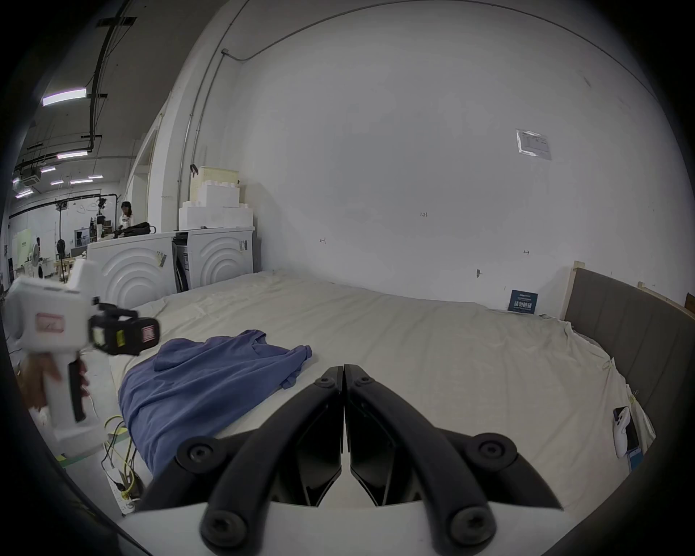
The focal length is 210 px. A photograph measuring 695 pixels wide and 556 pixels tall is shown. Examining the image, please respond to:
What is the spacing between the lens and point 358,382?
8.4 cm

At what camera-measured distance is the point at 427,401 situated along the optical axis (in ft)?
1.214

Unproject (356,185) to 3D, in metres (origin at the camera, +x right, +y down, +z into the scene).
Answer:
(0.052, -0.572, 1.180)

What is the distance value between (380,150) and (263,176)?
100.2 cm

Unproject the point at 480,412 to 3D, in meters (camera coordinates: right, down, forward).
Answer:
(0.281, 0.284, 0.315)

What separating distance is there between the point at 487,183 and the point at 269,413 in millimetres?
1287

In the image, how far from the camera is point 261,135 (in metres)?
1.443

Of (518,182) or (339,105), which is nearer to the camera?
(518,182)

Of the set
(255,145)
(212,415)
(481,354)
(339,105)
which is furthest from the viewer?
(255,145)

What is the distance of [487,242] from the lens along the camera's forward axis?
36.17 inches

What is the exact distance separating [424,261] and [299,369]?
35.08 inches

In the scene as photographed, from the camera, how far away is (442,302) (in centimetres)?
100.0

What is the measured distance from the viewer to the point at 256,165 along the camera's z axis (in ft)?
4.980

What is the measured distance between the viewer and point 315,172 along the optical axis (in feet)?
4.209

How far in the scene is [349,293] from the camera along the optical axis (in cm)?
108.5

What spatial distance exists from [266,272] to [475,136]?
159.5 centimetres

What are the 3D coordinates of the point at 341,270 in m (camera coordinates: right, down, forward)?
(-0.038, -0.053, 1.328)

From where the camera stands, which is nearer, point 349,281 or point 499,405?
point 499,405

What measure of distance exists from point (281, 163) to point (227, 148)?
3.202 feet

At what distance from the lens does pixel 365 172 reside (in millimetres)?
1139

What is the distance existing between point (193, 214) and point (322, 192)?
2.842 feet

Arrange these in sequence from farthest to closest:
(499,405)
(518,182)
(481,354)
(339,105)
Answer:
(339,105), (518,182), (481,354), (499,405)

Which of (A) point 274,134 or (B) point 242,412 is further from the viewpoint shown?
(A) point 274,134
